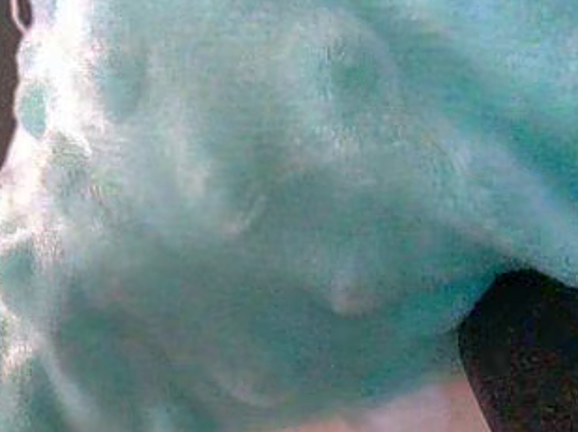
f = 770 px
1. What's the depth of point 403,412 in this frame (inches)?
4.5
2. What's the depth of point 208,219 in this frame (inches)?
3.3
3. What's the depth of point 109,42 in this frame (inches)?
3.2
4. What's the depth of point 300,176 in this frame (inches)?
3.1
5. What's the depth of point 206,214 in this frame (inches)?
3.3
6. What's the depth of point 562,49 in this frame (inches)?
3.0
